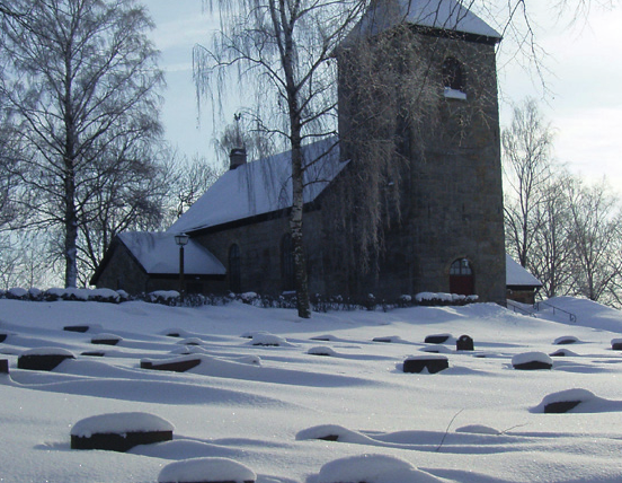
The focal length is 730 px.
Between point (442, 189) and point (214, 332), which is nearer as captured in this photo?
point (214, 332)

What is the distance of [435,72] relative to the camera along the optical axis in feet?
17.9

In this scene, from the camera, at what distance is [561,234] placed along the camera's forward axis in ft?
133

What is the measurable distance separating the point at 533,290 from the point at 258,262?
1113cm

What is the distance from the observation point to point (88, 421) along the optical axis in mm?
2835

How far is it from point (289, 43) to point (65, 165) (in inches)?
322

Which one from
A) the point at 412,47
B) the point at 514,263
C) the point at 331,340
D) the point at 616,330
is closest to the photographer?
the point at 331,340

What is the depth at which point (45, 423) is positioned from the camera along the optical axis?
3.24 meters

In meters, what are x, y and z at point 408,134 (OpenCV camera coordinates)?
(3.10, -3.39, 23.34)

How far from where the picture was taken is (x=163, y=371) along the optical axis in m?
5.30

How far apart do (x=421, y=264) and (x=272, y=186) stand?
682 cm

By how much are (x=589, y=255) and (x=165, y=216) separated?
29.9m

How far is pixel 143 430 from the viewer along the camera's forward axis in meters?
2.86

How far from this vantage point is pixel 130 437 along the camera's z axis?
283 cm

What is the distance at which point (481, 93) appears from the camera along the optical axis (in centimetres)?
529

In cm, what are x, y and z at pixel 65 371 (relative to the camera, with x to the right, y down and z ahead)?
(-176, 93, 522)

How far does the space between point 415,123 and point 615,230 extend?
3807 cm

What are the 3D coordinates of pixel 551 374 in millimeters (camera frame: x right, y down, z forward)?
(2118, 1165, 6558)

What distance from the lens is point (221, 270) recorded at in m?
29.2

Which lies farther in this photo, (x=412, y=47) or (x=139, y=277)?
(x=139, y=277)

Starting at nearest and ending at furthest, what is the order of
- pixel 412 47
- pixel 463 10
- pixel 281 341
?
1. pixel 463 10
2. pixel 281 341
3. pixel 412 47

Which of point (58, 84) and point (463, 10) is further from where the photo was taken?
point (58, 84)

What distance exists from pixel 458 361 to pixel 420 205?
16706 millimetres
